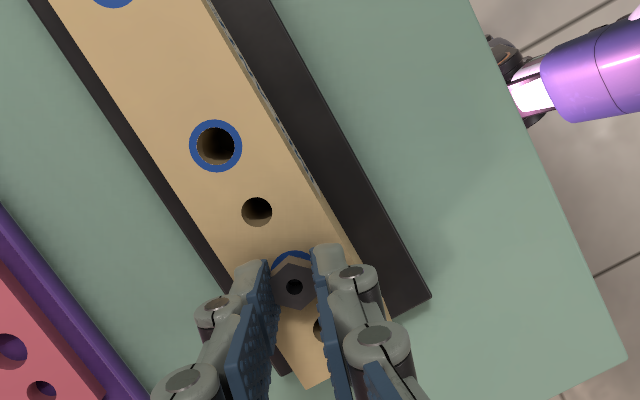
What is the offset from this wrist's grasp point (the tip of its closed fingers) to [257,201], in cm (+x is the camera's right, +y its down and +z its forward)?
(-2.2, -3.7, 5.9)

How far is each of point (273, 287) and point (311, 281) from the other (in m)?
0.015

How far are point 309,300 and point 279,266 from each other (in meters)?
0.018

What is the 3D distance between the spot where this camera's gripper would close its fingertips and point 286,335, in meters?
0.039

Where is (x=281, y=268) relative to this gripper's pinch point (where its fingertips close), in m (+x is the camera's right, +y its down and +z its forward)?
(-0.006, -0.011, 0.010)

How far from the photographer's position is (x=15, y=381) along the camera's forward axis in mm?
248

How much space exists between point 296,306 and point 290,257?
0.020m

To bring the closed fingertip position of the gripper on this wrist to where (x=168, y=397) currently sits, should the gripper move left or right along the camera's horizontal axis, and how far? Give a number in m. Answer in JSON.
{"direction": "left", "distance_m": 0.025}

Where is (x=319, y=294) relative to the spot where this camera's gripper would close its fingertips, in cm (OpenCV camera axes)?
(0.9, -0.8, -2.7)

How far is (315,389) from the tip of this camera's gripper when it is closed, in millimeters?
129

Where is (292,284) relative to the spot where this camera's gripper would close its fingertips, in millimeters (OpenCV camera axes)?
(-2, -2, 22)

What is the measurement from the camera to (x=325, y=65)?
22.9 cm

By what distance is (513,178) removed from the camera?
246 mm

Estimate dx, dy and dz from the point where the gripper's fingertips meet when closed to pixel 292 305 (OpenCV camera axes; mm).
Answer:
(-2, 5, 14)

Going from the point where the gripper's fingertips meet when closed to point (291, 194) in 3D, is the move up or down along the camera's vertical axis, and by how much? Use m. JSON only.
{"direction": "up", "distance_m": 0.040}

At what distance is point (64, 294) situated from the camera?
0.795 ft

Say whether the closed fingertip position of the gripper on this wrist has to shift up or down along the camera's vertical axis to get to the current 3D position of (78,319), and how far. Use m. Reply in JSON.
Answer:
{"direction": "down", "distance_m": 0.027}

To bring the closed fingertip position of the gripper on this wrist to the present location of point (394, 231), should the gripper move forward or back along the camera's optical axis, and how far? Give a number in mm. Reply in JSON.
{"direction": "forward", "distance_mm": 68}

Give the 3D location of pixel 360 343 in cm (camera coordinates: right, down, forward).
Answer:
(0.9, 3.3, 10.5)

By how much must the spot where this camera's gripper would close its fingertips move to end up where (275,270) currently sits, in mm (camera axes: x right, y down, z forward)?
(-8, -9, 15)
